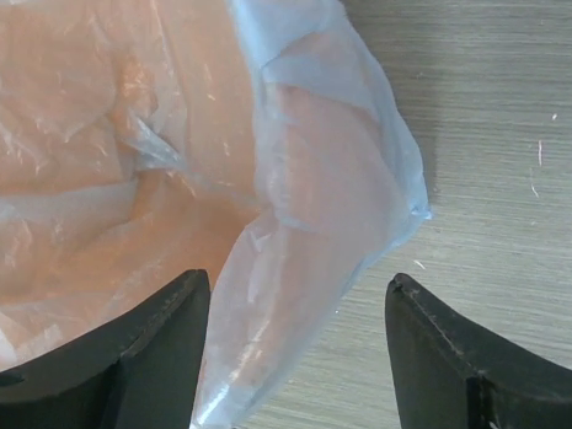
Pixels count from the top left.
Query: Straight-line distance, gripper fingertips to the bag near (94,118)? Answer in cm.
Result: 26.1 cm.
